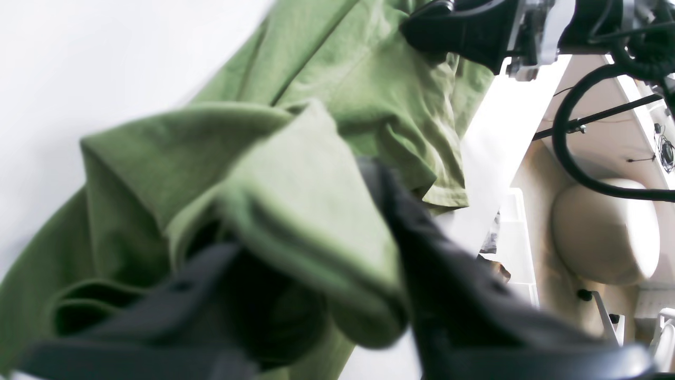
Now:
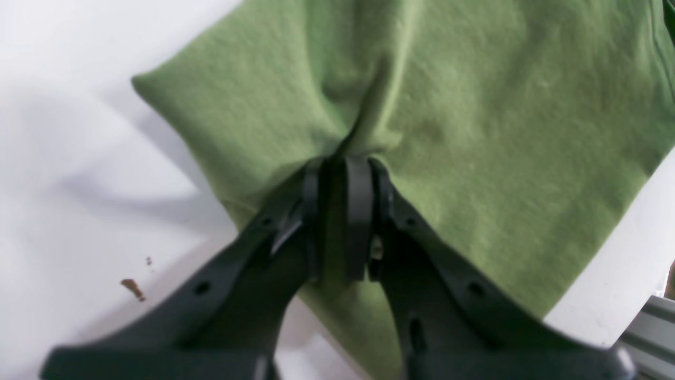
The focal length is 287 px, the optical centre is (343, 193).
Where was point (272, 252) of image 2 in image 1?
on the gripper
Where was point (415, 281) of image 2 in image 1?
on the gripper
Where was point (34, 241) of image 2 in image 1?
out of view
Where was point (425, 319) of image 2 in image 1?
on the gripper
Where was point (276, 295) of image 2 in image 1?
on the gripper
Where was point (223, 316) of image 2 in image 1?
on the gripper
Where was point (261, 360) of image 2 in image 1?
on the gripper
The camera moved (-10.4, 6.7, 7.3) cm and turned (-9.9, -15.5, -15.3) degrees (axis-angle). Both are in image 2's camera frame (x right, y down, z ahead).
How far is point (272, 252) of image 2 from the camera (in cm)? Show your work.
Same point in image 1: it moves with the camera, so can't triangulate
Depth by eye ≈ 7.7 cm
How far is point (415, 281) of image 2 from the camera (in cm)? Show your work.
Same point in image 1: it moves with the camera, so can't triangulate
Depth by eye ≈ 7.7 cm
